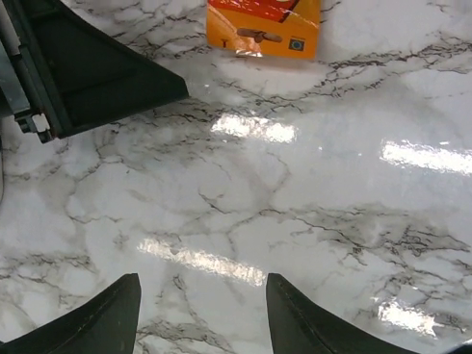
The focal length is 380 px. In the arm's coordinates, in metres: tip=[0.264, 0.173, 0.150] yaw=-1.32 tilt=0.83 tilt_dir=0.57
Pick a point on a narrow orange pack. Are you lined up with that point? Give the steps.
Narrow orange pack: pixel (279, 28)
Spot straight below the gripper: (270, 242)
Gap right in the image ≈ 0.011 m
Gap up in the image ≈ 0.141 m
Image right, in the arm's axes = (cos(yaw), sin(yaw)) = (cos(-1.32), sin(-1.32)) = (0.248, -0.969)
Image up, in the arm's axes = (-sin(yaw), cos(yaw)) = (0.969, 0.248)
Move = gap right × image right + gap up × image up = 0.011 × (0.248, -0.969) + 0.141 × (0.969, 0.248) = (0.139, 0.024) m
Goal = tip + move = (0.264, 0.173) + (0.139, 0.024) = (0.403, 0.197) m
Distance to move = √(0.139² + 0.024²) = 0.141 m
Lined up (within 0.02 m)? 0.141 ≥ 0.02, so no
